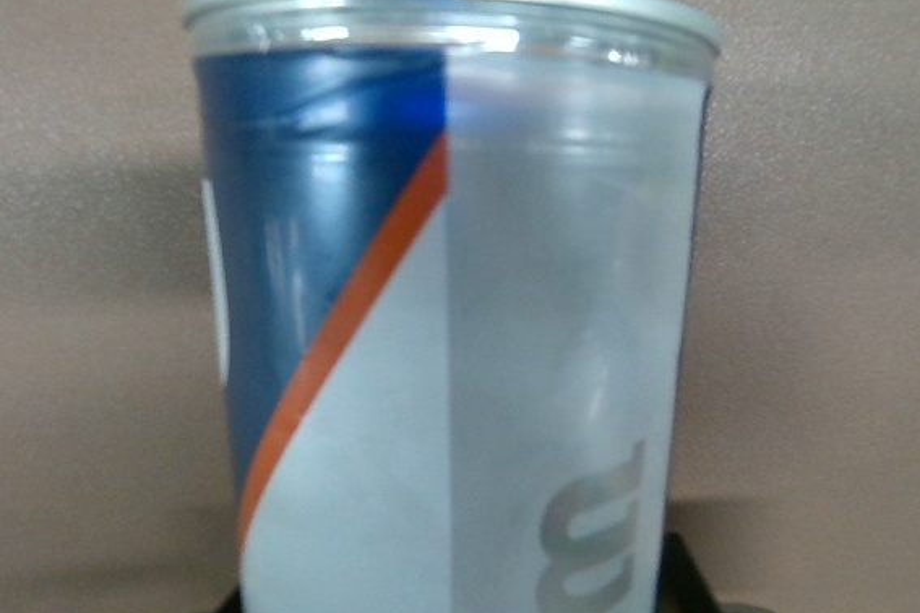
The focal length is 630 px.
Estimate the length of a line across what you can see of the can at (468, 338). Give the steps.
Real span: about 7.0 cm
Edge pixels: (218, 338), (680, 338)
Apparent span = 680 - 218 = 462 px
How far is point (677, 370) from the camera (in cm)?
10.7
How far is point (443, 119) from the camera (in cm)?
6.8
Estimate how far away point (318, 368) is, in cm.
7.6
